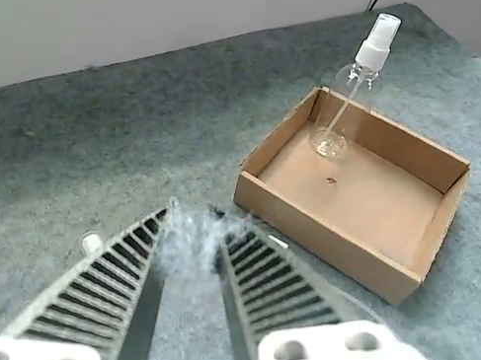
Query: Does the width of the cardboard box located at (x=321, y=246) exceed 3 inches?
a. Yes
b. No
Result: a
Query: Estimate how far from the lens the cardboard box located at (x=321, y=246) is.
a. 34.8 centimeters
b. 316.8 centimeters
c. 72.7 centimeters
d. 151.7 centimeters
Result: a
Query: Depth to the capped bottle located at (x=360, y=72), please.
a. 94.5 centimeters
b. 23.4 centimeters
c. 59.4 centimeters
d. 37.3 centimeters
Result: d
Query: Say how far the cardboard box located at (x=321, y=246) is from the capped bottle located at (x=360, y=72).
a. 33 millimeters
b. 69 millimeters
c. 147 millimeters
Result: c
